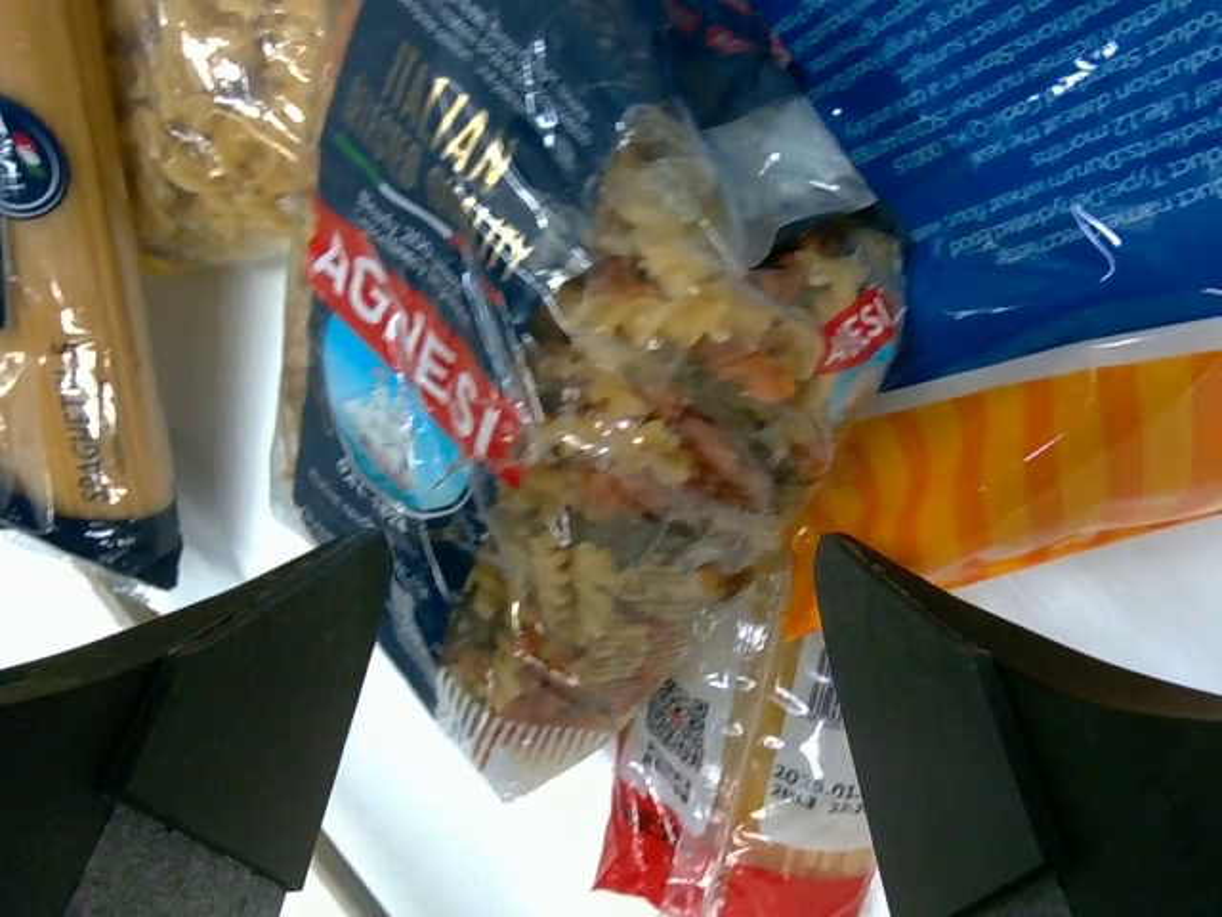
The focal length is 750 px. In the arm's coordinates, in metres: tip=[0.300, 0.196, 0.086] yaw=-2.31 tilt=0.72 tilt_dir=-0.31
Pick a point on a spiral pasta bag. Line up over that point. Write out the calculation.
Spiral pasta bag: pixel (583, 402)
Going straight down, the gripper lands at: (598, 549)
Error right in the picture ≈ 0.005 m
Error up in the picture ≈ 0.033 m
Picture right, in the arm's axes = (cos(yaw), sin(yaw)) = (cos(-2.31), sin(-2.31)) = (-0.674, -0.739)
Picture up, in the arm's axes = (-sin(yaw), cos(yaw)) = (0.739, -0.674)
Move = error right × picture right + error up × picture up = 0.005 × (-0.674, -0.739) + 0.033 × (0.739, -0.674) = (0.021, -0.026) m
Goal = tip + move = (0.300, 0.196) + (0.021, -0.026) = (0.321, 0.170) m
Distance to move = √(0.021² + (-0.026)²) = 0.033 m
Lined up before the move (within 0.02 m)? 0.033 ≥ 0.02, so no
